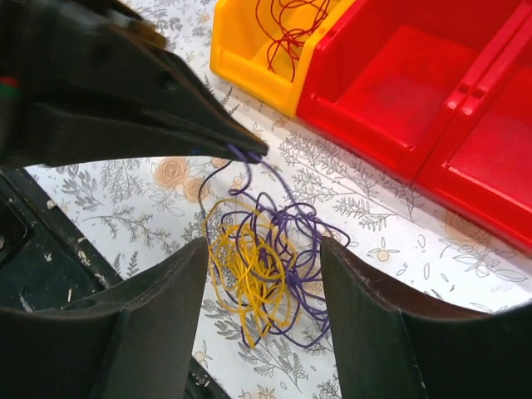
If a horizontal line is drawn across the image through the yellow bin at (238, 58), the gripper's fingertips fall below it.
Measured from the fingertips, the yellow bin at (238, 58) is 244 mm away.
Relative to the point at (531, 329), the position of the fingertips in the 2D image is higher.
